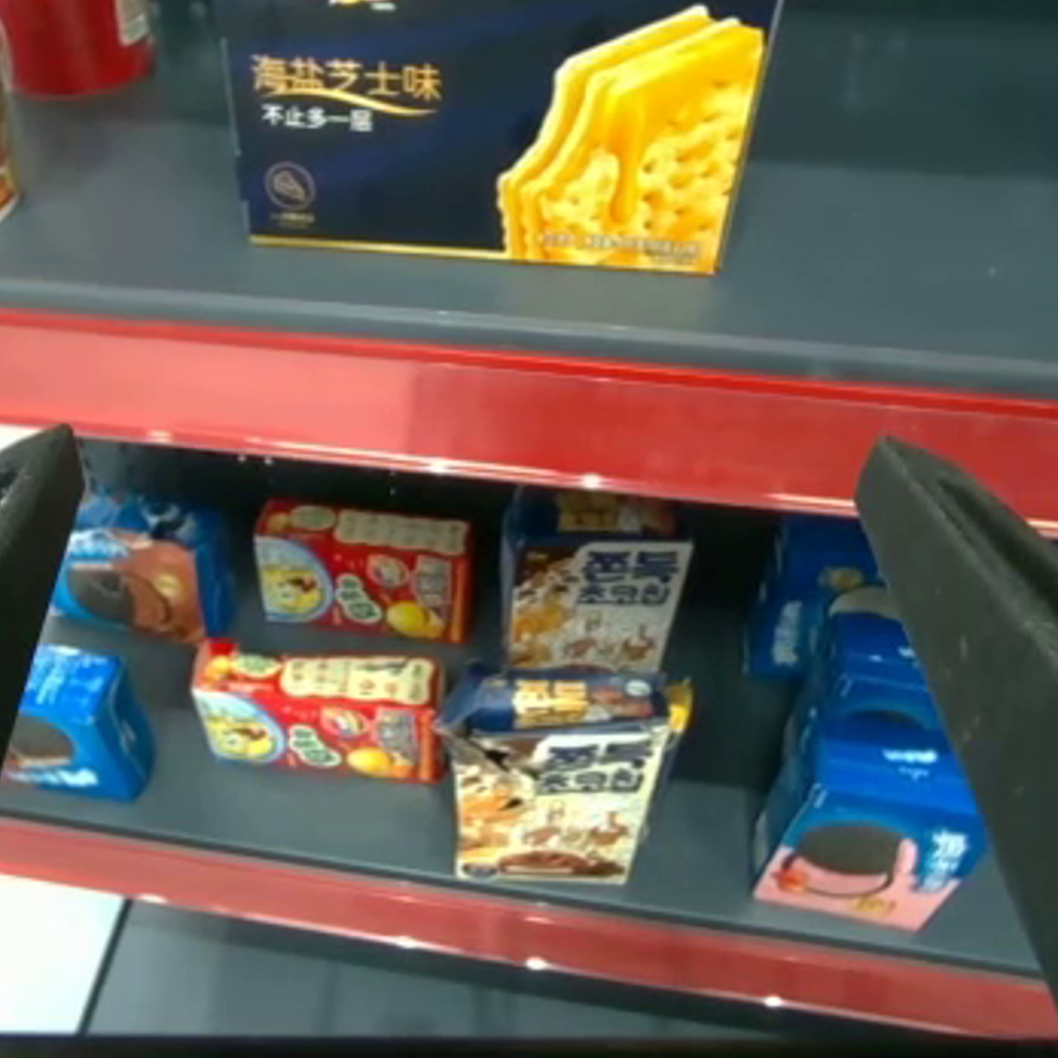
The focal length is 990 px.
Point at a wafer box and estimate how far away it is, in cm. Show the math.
Pixel: (495, 108)
Edge pixels: (233, 117), (751, 117)
Apparent size = 751 - 233 = 518 px
Physical size ~ 16.7 cm
Distance from the camera = focal length * physical size / apparent size = 990 * 16.7 / 518 = 31.9 cm
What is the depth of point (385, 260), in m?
0.353
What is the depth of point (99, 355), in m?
0.357
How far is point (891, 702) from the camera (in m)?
0.553
